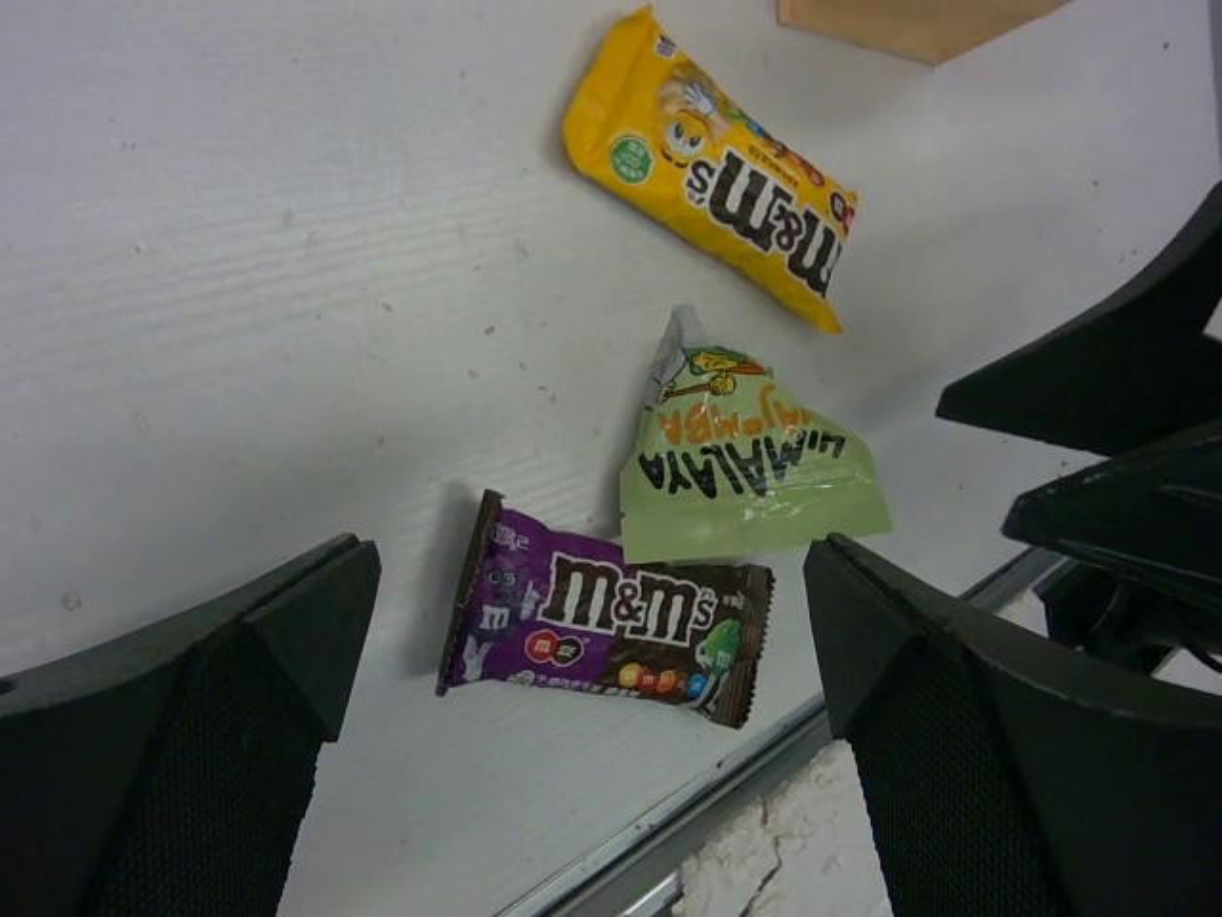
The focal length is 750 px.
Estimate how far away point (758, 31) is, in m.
0.301
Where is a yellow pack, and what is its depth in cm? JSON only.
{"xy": [711, 169], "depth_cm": 26.8}
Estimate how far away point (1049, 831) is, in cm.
6.9
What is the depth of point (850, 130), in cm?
33.3
